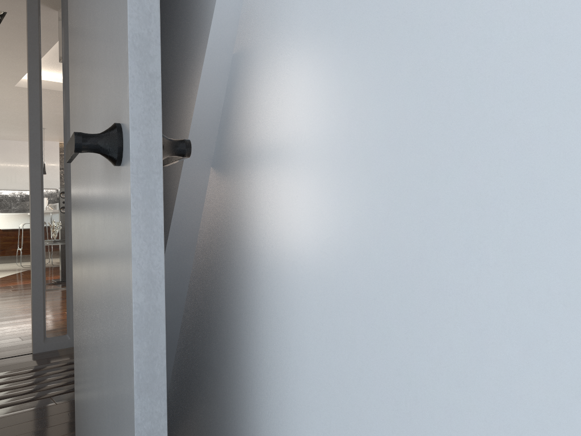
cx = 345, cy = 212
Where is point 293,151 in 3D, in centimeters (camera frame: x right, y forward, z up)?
(-7, 64, 8)

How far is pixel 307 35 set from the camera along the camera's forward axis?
602 mm

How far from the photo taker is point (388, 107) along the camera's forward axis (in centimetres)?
47

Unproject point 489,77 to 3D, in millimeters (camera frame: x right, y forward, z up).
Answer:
(106, 367, 100)

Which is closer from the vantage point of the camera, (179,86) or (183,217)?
(179,86)

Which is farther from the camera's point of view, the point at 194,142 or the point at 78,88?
the point at 78,88

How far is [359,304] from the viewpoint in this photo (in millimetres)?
516

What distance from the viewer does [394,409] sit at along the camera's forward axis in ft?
1.54

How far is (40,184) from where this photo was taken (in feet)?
10.6

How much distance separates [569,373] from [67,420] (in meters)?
2.39

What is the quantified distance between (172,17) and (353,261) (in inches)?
26.2

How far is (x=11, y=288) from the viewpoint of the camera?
633 centimetres

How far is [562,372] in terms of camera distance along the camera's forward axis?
320mm

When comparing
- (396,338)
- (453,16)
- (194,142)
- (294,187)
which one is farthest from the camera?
(194,142)

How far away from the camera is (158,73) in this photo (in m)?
0.66

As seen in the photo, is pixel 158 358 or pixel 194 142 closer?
pixel 158 358

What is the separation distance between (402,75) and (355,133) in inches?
3.5

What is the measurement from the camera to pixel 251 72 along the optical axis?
2.48ft

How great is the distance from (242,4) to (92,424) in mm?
901

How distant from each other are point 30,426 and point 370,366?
219 centimetres

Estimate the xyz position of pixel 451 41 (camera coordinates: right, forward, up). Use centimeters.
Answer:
(8, 40, 14)

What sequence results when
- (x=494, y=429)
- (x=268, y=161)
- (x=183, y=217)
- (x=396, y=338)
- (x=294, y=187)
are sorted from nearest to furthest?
1. (x=494, y=429)
2. (x=396, y=338)
3. (x=294, y=187)
4. (x=268, y=161)
5. (x=183, y=217)

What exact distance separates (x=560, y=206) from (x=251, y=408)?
0.62 metres
